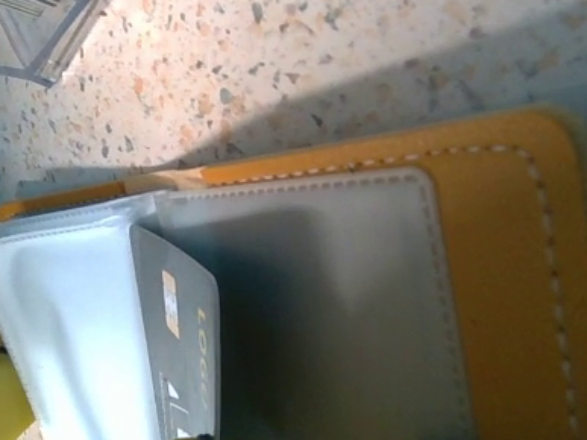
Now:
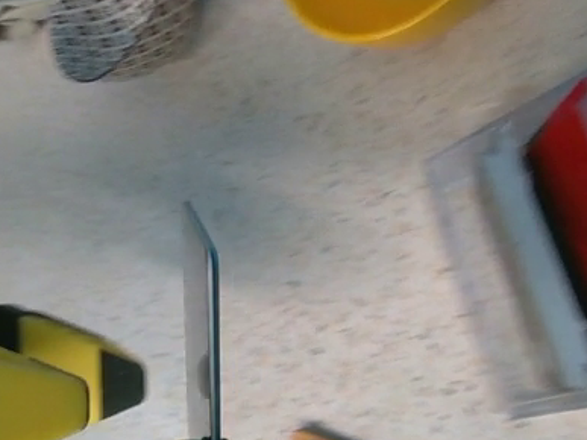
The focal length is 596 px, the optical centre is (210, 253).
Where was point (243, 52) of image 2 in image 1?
out of view
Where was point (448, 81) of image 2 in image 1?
out of view
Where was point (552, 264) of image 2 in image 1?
out of view
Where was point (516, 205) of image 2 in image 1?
out of view
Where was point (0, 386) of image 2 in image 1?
moved
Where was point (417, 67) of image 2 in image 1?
out of view
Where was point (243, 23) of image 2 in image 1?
out of view
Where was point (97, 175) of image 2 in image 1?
out of view
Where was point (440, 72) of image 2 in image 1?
out of view
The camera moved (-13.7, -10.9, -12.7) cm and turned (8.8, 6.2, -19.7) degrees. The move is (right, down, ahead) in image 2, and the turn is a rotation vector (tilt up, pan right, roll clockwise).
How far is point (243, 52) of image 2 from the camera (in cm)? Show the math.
In image 1: out of view, so can't triangulate
Depth by eye ≈ 37.0 cm
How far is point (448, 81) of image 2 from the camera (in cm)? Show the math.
In image 1: out of view, so can't triangulate
Depth by eye ≈ 28.0 cm
